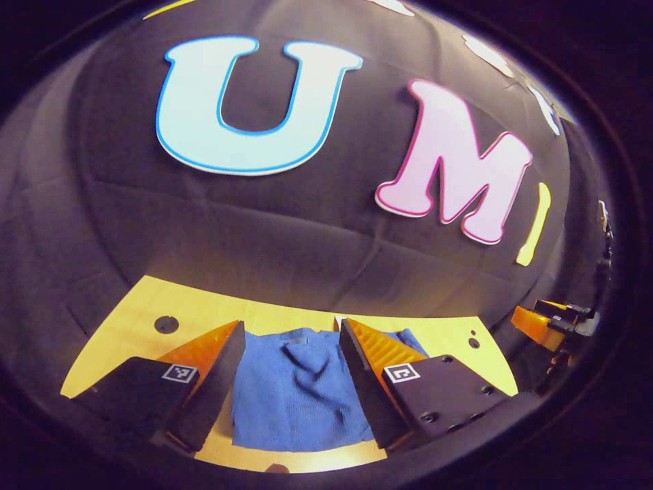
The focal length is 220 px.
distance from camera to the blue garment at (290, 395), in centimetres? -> about 29.8 centimetres
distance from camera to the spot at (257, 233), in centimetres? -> about 43.5 centimetres
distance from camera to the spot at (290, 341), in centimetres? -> about 42.9 centimetres
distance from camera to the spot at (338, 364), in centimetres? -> about 39.5 centimetres
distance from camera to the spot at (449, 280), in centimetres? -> about 55.7 centimetres
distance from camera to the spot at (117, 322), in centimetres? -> about 30.0 centimetres
